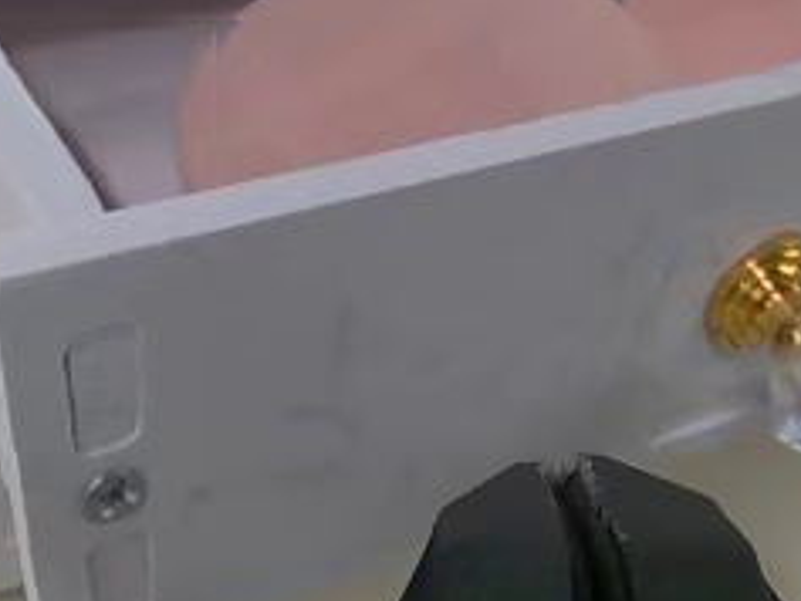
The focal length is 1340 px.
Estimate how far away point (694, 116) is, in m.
0.104
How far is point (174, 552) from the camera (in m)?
0.112
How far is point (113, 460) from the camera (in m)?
0.103
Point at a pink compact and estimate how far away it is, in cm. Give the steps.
Pixel: (383, 52)
Edges: (184, 95), (617, 3)
Size in pixels = sqrt((617 - 184)**2 + (95 - 3)**2) = 443 px
Actual size ~ 4.9 cm
Depth = focal length * actual size / size in pixels = 1340 * 4.9 / 443 = 14.8 cm
